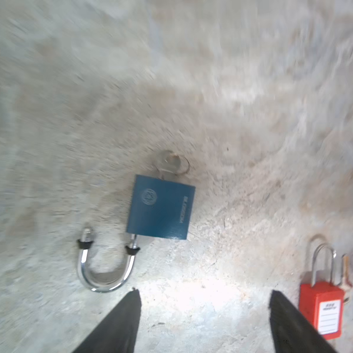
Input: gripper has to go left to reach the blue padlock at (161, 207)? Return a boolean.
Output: true
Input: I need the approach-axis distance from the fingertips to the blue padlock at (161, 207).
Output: 5.8 centimeters
